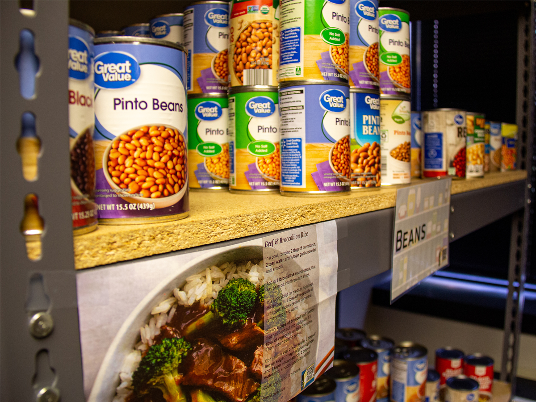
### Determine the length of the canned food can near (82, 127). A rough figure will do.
12 cm

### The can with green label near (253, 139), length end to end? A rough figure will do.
10 cm

